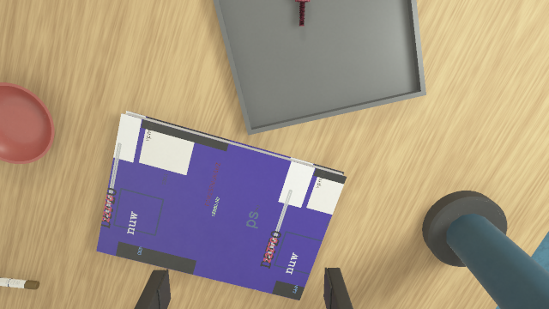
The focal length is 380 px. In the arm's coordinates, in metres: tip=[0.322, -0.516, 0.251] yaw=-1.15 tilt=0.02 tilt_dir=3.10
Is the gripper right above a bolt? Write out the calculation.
Bolt: pixel (302, 10)
Spot straight below the gripper: (259, 141)
Gap right in the image ≈ 0.043 m
Gap up in the image ≈ 0.133 m
Image right, in the arm's axes = (cos(yaw), sin(yaw)) = (cos(-1.15), sin(-1.15)) = (0.408, -0.913)
Image up, in the arm's axes = (-sin(yaw), cos(yaw)) = (0.913, 0.408)
Move = gap right × image right + gap up × image up = 0.043 × (0.408, -0.913) + 0.133 × (0.913, 0.408) = (0.139, 0.015) m
Goal = tip + move = (0.322, -0.516) + (0.139, 0.015) = (0.461, -0.501) m
Length of the move = √(0.139² + 0.015²) = 0.140 m
Lined up (within 0.02 m)? 0.140 ≥ 0.02, so no
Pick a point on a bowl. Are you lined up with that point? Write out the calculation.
Bowl: pixel (23, 125)
Spot straight below the gripper: (259, 141)
Gap right in the image ≈ -0.247 m
Gap up in the image ≈ 0.020 m
Image right, in the arm's axes = (cos(yaw), sin(yaw)) = (cos(-1.15), sin(-1.15)) = (0.408, -0.913)
Image up, in the arm's axes = (-sin(yaw), cos(yaw)) = (0.913, 0.408)
Move = gap right × image right + gap up × image up = -0.247 × (0.408, -0.913) + 0.020 × (0.913, 0.408) = (-0.083, 0.234) m
Goal = tip + move = (0.322, -0.516) + (-0.083, 0.234) = (0.239, -0.282) m
Length of the move = √((-0.083)² + 0.234²) = 0.248 m
Lined up (within 0.02 m)? 0.248 ≥ 0.02, so no
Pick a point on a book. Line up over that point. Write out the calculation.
Book: pixel (215, 207)
Spot straight below the gripper: (259, 141)
Gap right in the image ≈ -0.048 m
Gap up in the image ≈ -0.071 m
Image right, in the arm's axes = (cos(yaw), sin(yaw)) = (cos(-1.15), sin(-1.15)) = (0.408, -0.913)
Image up, in the arm's axes = (-sin(yaw), cos(yaw)) = (0.913, 0.408)
Move = gap right × image right + gap up × image up = -0.048 × (0.408, -0.913) + (-0.071) × (0.913, 0.408) = (-0.084, 0.015) m
Goal = tip + move = (0.322, -0.516) + (-0.084, 0.015) = (0.238, -0.501) m
Length of the move = √((-0.084)² + 0.015²) = 0.085 m
Lined up before the move (within 0.02 m)? 0.085 ≥ 0.02, so no
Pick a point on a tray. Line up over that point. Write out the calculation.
Tray: pixel (320, 57)
Spot straight below the gripper: (259, 141)
Gap right in the image ≈ 0.064 m
Gap up in the image ≈ 0.089 m
Image right, in the arm's axes = (cos(yaw), sin(yaw)) = (cos(-1.15), sin(-1.15)) = (0.408, -0.913)
Image up, in the arm's axes = (-sin(yaw), cos(yaw)) = (0.913, 0.408)
Move = gap right × image right + gap up × image up = 0.064 × (0.408, -0.913) + 0.089 × (0.913, 0.408) = (0.107, -0.022) m
Goal = tip + move = (0.322, -0.516) + (0.107, -0.022) = (0.429, -0.538) m
Length of the move = √(0.107² + (-0.022)²) = 0.109 m
Lined up before the move (within 0.02 m)? 0.109 ≥ 0.02, so no
